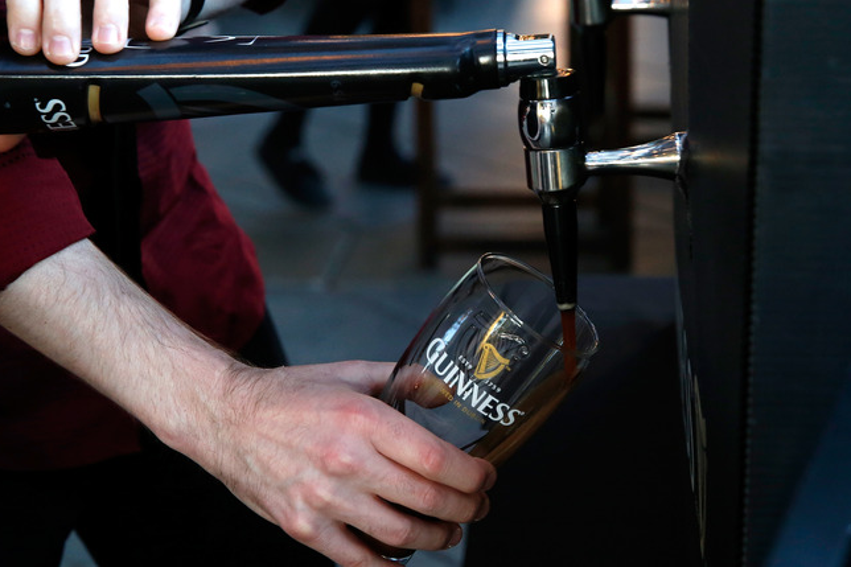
Checking the guinness pint glass seen at (489, 362) against point (771, 418), the one with less depth is point (771, 418).
Checking point (23, 159) against point (804, 83), the one with less depth is point (804, 83).
The real-world distance between the tap nozzle seen at (554, 169) and the guinness pint glass seen at (489, 362) is approximately 92 millimetres.
The depth of the tap nozzle is 707 millimetres.
